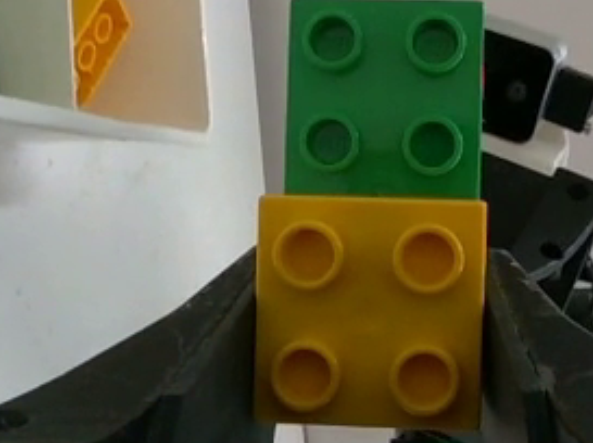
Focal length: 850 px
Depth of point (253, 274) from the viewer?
13.0 cm.

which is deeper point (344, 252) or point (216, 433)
Point (344, 252).

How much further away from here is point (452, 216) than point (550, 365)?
3.3 cm.

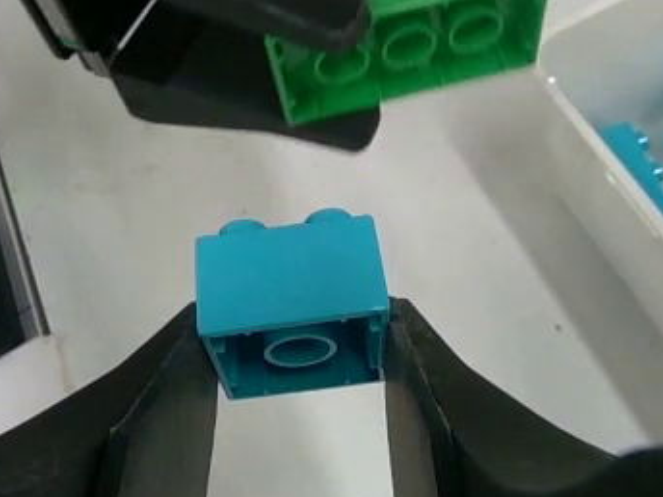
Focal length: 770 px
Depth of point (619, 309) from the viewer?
32.4 cm.

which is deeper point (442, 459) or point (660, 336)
Point (660, 336).

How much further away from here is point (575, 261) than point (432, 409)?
24.6 cm.

